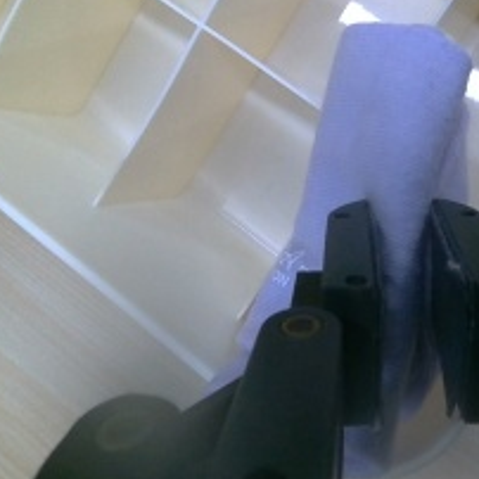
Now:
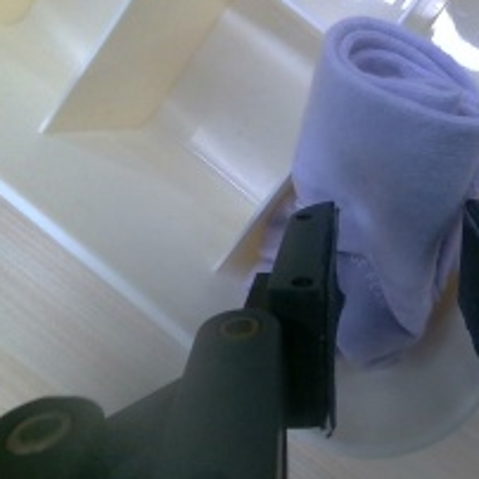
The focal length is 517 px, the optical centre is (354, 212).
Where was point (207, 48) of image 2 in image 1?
[233, 125]
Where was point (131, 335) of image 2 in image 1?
[172, 383]
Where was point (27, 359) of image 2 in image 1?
[80, 408]
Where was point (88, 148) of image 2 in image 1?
[134, 217]
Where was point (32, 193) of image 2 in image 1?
[88, 257]
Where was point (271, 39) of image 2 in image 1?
[288, 113]
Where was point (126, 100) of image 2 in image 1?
[165, 174]
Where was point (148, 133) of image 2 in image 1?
[184, 201]
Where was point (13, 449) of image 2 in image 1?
on the gripper
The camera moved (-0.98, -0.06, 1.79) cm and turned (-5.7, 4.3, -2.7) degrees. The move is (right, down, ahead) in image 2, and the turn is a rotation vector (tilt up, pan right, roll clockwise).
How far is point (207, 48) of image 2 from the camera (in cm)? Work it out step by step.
In image 1: (233, 125)
Lens distortion: small
Corrected for the turn = (233, 125) rotated by (5.7, -4.3, 2.7) degrees = (194, 62)
Disparity in y = 62 − 48 = 14 px
Pixels from centre = 62 − 212 = -150 px
Depth = (focal length × move down − pixels from centre × move ahead) / disparity = (517 × (-0.06) − (-150) × 1.79) / 14 = (-31.02 − (-268.5)) / 14 = 237.48 / 14 = 17.0 cm
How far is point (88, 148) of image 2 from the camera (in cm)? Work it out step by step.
In image 1: (134, 217)
Lens distortion: small
Corrected for the turn = (134, 217) rotated by (5.7, -4.3, 2.7) degrees = (87, 153)
Disparity in y = 153 − 148 = 5 px, too small to triangulate
Depth ≈ 14.0 cm
